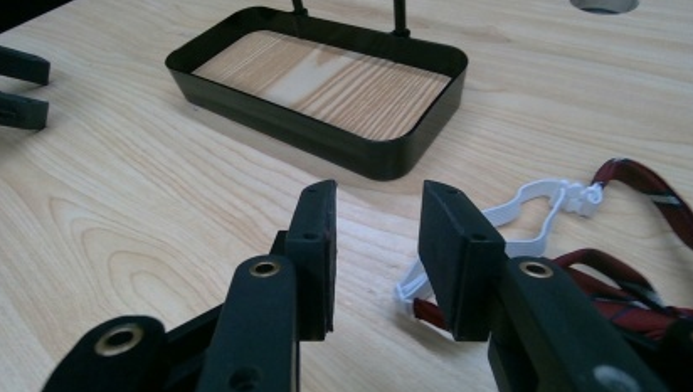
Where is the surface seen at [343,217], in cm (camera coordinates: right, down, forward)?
(-0.1, 1.1, 19.2)

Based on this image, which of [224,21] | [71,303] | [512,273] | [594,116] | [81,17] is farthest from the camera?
[81,17]

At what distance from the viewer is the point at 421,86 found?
0.24 metres

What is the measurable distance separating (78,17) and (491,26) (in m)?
0.45

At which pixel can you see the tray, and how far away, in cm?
(330, 140), 20.0 cm

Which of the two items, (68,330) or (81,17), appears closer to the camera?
(68,330)

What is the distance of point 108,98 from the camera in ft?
0.99

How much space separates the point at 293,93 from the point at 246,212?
0.10 m

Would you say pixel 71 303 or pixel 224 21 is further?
pixel 224 21

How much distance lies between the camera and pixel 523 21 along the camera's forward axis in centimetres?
29.4

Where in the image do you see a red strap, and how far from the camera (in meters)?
(640, 291), 0.141 meters

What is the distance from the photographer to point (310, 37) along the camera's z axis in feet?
0.96

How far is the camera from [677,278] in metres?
0.15

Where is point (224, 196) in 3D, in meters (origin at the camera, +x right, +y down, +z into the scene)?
(-0.071, 0.000, 0.213)

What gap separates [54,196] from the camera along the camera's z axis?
23.2 centimetres

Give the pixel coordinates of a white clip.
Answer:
(532, 219)

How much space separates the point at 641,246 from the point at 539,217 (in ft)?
0.14

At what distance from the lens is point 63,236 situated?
0.687ft

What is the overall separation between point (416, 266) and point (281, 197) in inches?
3.34

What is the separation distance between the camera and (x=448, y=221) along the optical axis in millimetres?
83
